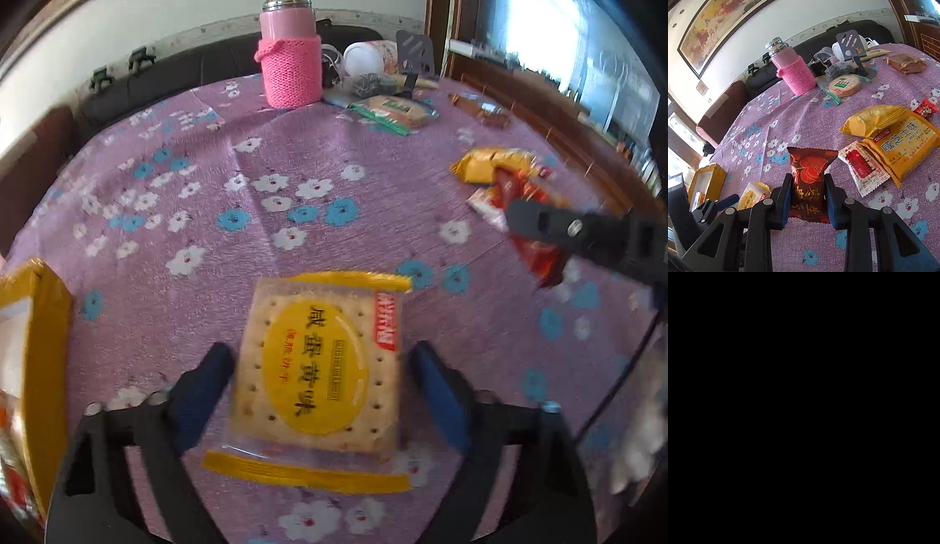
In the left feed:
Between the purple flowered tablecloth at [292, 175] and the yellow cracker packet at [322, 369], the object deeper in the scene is the purple flowered tablecloth.
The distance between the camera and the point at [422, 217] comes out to 6.6in.
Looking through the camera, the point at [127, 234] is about 6.4in away.
